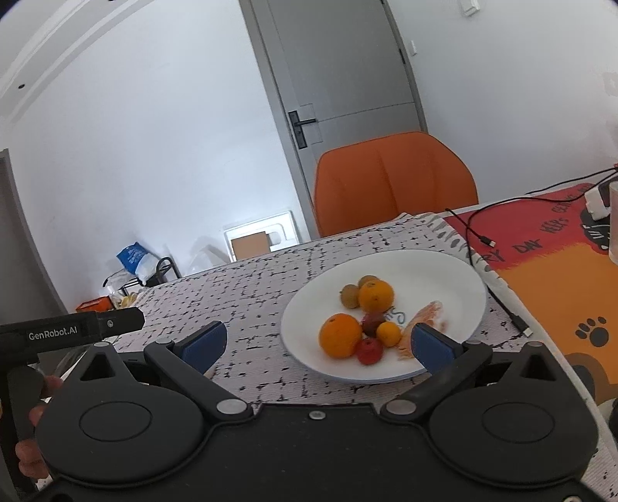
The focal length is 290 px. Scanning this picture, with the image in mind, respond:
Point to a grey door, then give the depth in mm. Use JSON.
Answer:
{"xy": [347, 77], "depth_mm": 1453}

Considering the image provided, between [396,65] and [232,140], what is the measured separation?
3.612ft

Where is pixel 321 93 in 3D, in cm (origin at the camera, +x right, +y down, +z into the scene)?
(2.3, -93.9, 149.2)

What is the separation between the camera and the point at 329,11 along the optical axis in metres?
1.277

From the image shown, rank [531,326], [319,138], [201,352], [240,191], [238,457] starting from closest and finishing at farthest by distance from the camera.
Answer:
[238,457]
[201,352]
[531,326]
[319,138]
[240,191]

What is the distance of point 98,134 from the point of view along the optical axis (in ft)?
4.993

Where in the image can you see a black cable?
(474,231)

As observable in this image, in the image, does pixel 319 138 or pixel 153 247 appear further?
pixel 153 247

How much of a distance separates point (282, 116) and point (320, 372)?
5.324ft

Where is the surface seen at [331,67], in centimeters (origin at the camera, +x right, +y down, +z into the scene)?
(8.4, -109.7, 142.8)

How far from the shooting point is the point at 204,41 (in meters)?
1.336

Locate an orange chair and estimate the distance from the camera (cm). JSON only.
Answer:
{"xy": [389, 177], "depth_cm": 79.7}

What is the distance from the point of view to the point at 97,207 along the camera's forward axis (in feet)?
5.668

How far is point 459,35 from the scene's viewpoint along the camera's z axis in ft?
2.615

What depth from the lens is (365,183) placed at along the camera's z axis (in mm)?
778

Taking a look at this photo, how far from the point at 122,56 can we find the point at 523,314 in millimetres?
2412

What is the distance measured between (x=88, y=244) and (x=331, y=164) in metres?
2.216

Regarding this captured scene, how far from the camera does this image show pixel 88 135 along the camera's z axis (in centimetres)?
151.2

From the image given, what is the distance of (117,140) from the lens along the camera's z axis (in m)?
1.554

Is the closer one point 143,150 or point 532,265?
point 532,265

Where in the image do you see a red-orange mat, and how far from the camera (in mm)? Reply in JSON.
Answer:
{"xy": [540, 270], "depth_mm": 282}

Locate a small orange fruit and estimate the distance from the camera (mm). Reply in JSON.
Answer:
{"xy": [387, 333], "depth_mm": 243}
